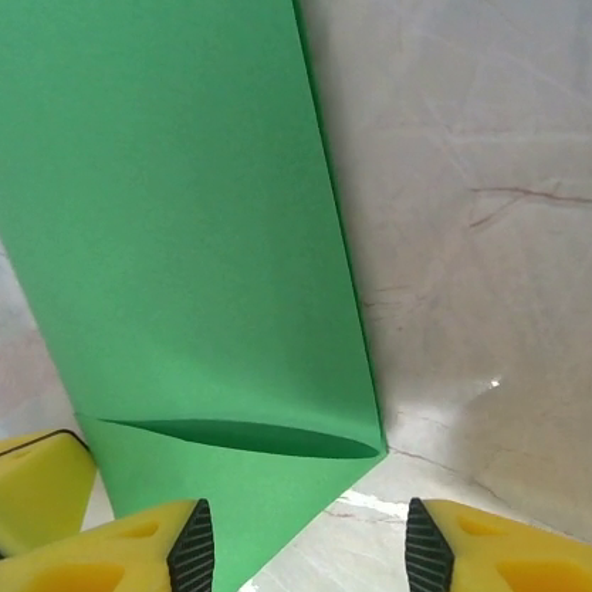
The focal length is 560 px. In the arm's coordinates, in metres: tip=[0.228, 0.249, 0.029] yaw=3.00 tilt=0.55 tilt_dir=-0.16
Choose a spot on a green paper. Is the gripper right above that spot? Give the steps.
Green paper: at (131, 112)
Spot straight below the gripper: (360, 461)
Error right in the picture ≈ -0.047 m
Error up in the picture ≈ 0.062 m
Picture right, in the arm's axes = (cos(yaw), sin(yaw)) = (cos(3.00), sin(3.00)) = (-0.990, 0.141)
Picture up, in the arm's axes = (-sin(yaw), cos(yaw)) = (-0.141, -0.990)
Move = error right × picture right + error up × picture up = -0.047 × (-0.990, 0.141) + 0.062 × (-0.141, -0.990) = (0.038, -0.068) m
Target = tip + move = (0.228, 0.249) + (0.038, -0.068) = (0.266, 0.181) m
Length of the move = √(0.038² + (-0.068)²) = 0.078 m
Lined up (within 0.02 m)? 0.078 ≥ 0.02, so no
